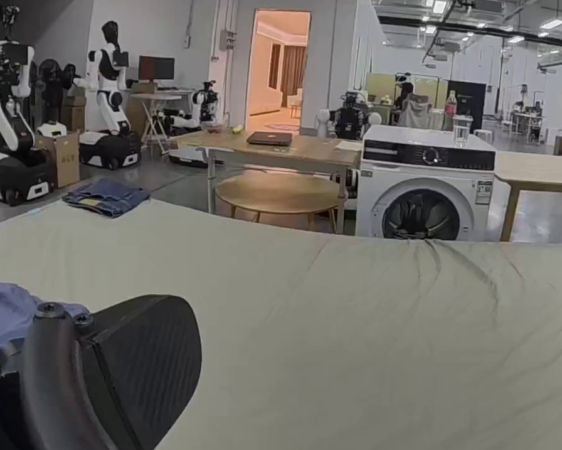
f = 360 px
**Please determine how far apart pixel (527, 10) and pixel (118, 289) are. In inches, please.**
My estimate is 353.6 inches.

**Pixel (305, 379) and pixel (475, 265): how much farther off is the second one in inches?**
12.6 inches, approximately.

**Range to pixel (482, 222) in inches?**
I'd say 54.9 inches.

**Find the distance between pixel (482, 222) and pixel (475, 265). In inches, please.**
Looks like 22.9 inches.

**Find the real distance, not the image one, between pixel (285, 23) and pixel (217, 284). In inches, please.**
Somewhere around 259.9 inches.

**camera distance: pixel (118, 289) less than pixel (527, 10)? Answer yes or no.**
Yes

